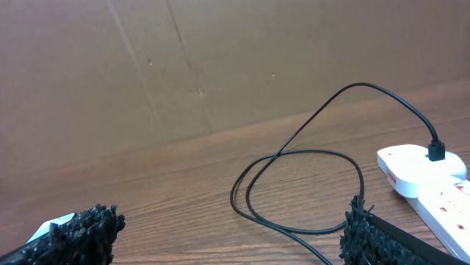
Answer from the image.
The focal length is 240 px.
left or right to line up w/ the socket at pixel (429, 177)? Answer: right
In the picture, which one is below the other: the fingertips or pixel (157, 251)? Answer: pixel (157, 251)
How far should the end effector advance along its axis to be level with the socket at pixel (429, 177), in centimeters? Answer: 14
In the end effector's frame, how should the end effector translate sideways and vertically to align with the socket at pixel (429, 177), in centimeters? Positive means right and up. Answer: [21, -8]
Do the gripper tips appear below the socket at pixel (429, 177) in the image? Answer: yes
